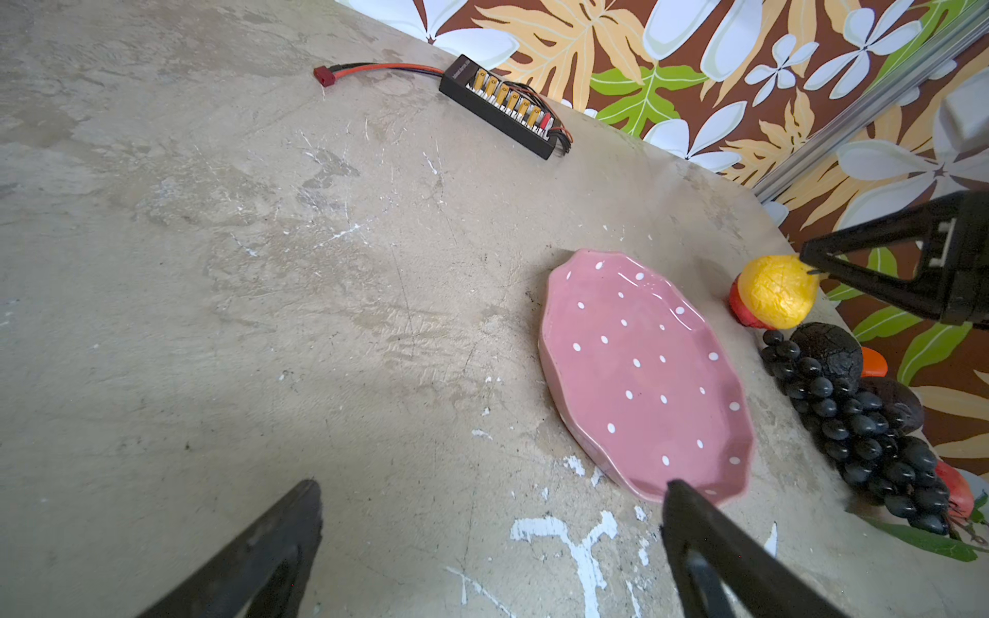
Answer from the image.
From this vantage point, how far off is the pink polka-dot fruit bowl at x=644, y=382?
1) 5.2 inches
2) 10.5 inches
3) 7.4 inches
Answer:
2
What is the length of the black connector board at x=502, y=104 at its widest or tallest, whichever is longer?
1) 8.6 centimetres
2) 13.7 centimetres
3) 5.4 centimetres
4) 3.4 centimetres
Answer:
2
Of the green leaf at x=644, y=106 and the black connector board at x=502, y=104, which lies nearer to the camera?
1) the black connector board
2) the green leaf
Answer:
1
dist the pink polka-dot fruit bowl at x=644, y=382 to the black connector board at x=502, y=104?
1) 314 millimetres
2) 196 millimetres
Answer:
1
